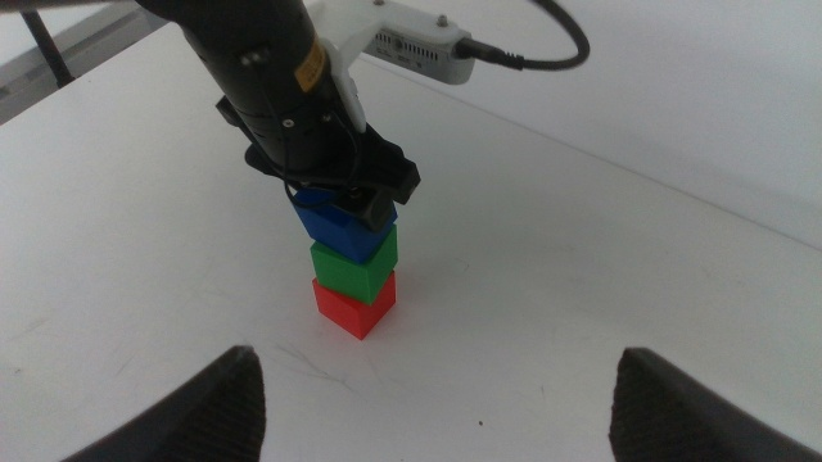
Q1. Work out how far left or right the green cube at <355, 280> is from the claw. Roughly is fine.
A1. left by 2in

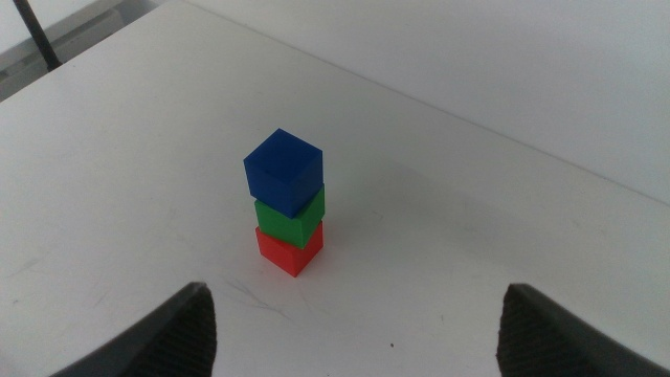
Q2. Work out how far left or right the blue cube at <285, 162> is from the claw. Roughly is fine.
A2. left by 2in

